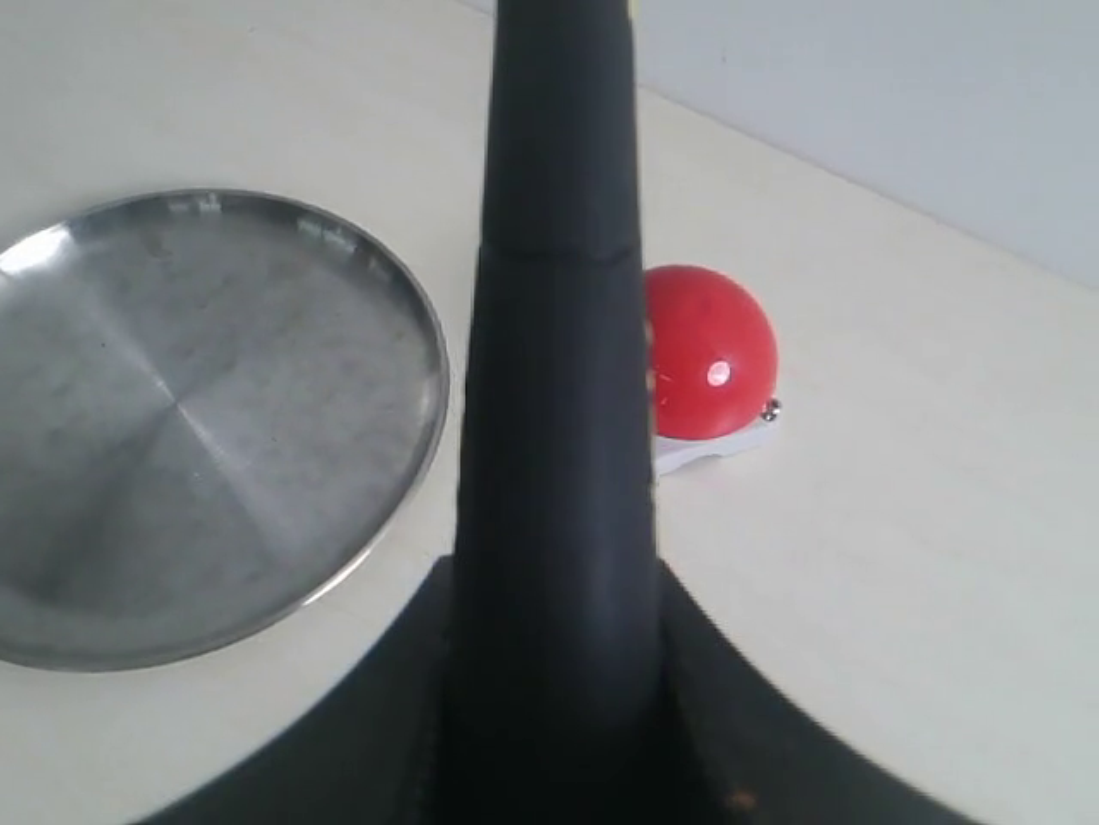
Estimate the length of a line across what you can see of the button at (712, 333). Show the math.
Physical size ≈ 7.7 cm
Endpoints: (707, 269), (721, 437)
Size in the image = sqrt((721 - 707)^2 + (437 - 269)^2) = 169 px
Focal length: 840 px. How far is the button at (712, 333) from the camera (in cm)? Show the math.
Depth = focal length * physical size / size in the image = 840 * 7.7 / 169 = 38.3 cm
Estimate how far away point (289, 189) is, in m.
0.498
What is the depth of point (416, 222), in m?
0.491
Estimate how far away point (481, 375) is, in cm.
8.8
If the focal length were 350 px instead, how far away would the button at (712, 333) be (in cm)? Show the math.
Depth = focal length * physical size / size in the image = 350 * 7.7 / 169 = 15.9 cm
